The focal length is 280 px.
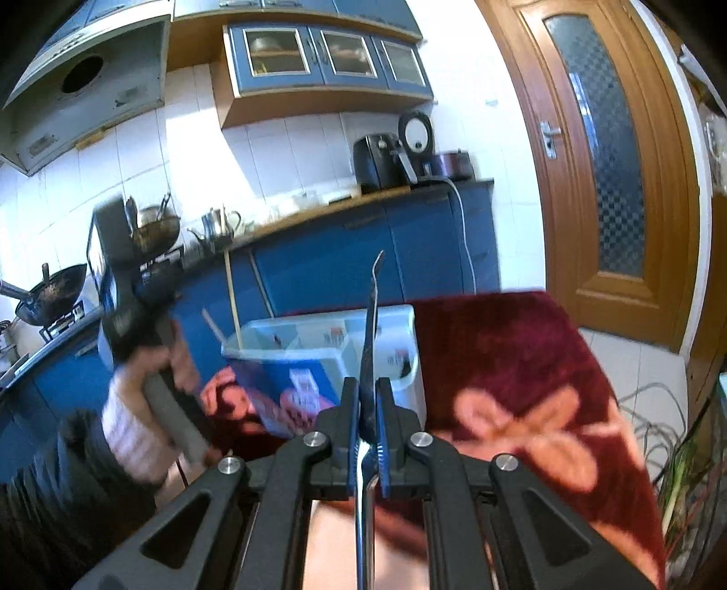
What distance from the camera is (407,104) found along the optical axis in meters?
1.232

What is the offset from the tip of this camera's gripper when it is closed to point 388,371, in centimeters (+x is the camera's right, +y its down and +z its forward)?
(2.3, 1.9, 13.8)

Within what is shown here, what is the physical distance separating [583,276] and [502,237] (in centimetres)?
50.0

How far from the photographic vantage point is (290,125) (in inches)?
42.51

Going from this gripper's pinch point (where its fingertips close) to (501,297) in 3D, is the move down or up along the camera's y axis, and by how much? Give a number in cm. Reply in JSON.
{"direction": "up", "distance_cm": 6.8}

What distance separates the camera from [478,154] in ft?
3.993

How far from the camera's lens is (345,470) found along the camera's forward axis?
7.0cm

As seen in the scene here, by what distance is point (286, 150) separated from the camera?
110.6 cm

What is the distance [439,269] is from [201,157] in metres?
1.126

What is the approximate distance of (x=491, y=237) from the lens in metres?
1.346

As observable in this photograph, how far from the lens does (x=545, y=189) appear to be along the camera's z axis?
3.336 feet

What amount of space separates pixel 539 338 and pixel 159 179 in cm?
130.9

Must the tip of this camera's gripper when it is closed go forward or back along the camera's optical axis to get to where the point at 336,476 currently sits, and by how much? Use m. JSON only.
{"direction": "back", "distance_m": 0.062}

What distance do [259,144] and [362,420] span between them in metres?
1.316

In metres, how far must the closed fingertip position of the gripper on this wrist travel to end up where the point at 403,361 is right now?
0.132

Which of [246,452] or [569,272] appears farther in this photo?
[569,272]

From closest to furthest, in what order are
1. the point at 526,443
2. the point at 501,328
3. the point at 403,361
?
the point at 526,443 → the point at 403,361 → the point at 501,328

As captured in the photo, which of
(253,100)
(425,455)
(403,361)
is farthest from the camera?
(253,100)

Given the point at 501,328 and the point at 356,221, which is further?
the point at 356,221

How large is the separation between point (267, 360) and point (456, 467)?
7.31 inches

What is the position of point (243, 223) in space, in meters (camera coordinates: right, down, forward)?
(-0.499, -0.377, 1.034)

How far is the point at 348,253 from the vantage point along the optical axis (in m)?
0.837

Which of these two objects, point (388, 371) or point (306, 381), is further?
point (388, 371)

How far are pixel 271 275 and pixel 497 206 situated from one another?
4.011 feet

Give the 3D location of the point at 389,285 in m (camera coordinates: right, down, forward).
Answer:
(0.086, -0.103, 0.964)

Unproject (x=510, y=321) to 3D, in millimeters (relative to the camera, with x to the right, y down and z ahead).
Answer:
(217, 9, 376)

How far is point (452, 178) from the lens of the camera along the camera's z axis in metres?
1.191
